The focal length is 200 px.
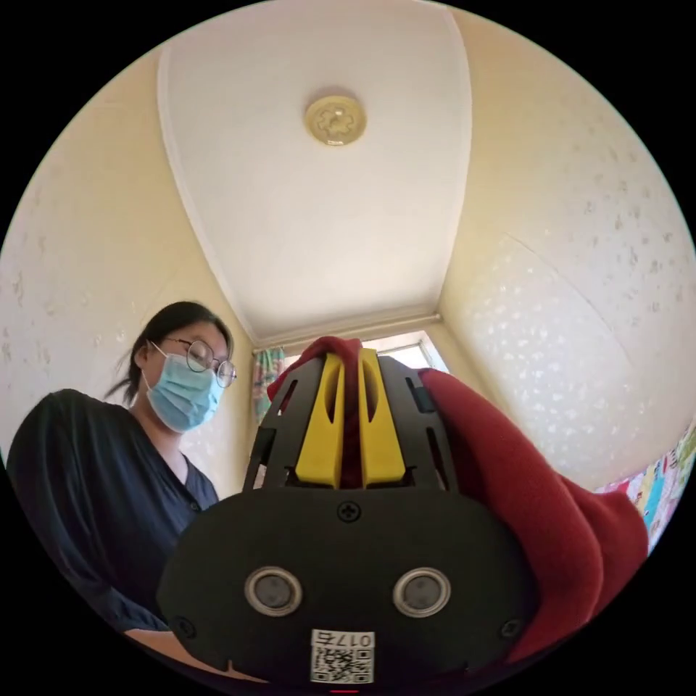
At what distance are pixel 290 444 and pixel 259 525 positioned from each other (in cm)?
3.1

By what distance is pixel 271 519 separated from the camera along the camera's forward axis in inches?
1.65

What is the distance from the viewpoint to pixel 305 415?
7.9 cm

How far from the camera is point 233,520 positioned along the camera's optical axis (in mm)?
40

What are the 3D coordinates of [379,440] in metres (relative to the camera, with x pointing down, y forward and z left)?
(0.031, 0.070, -0.012)

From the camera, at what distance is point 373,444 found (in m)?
0.068

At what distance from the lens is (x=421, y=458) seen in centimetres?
6.3

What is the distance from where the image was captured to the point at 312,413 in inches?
3.15

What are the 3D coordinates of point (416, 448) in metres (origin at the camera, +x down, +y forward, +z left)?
(0.033, 0.066, -0.025)

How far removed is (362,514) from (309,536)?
0.049 feet

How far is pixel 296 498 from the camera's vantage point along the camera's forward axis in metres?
0.047

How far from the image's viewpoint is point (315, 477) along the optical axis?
0.060 metres

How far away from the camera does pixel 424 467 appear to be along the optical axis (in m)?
0.060

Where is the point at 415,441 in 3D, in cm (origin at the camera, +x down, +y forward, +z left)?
(3.2, 6.8, -2.6)
